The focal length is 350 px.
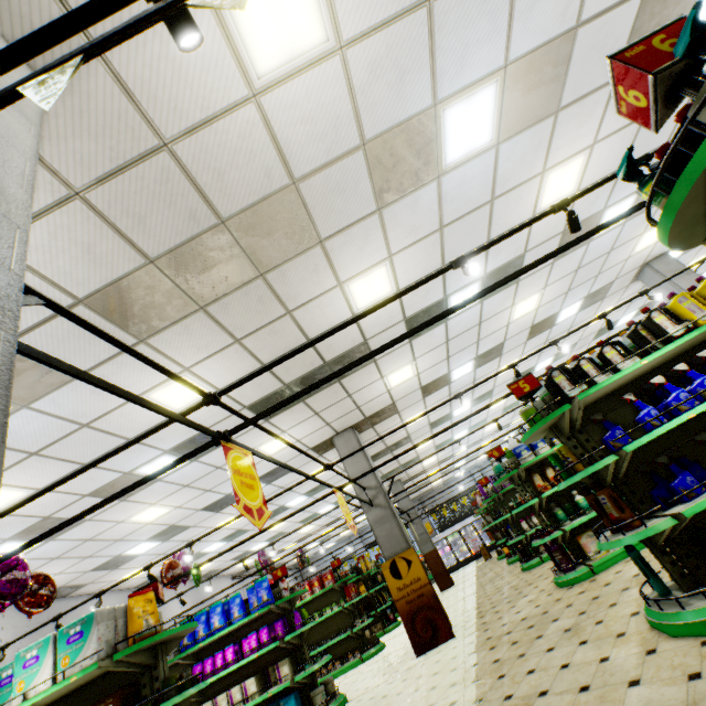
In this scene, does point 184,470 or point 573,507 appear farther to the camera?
point 184,470

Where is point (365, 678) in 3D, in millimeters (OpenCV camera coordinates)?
(264, 6796, 7359)

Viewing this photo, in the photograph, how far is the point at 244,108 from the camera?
316 cm

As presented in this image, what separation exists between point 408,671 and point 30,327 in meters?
7.74

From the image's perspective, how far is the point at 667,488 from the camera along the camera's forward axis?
334 centimetres

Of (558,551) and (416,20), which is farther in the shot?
(558,551)

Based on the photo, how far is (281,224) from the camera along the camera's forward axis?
13.8 ft

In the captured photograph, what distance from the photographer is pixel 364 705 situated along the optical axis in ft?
18.5

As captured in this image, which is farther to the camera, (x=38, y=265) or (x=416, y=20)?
(x=38, y=265)

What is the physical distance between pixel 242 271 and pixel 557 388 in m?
3.95

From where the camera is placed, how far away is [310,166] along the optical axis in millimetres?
3807

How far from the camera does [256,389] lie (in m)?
6.60

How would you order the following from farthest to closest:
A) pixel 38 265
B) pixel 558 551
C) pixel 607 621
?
pixel 558 551, pixel 607 621, pixel 38 265

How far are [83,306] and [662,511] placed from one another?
20.6 ft

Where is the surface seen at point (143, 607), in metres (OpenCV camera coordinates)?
(-2.38, 2.90, 4.03)

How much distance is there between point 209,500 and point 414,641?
605cm

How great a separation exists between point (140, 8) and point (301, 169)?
5.52 ft

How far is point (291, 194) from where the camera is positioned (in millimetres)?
3965

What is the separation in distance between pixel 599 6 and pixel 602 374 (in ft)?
13.1

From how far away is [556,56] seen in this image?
159 inches

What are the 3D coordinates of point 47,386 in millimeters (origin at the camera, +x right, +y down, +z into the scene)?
(-3932, 434, 4551)

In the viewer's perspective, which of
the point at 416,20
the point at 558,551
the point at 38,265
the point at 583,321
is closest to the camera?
the point at 416,20

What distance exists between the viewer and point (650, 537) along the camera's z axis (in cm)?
331
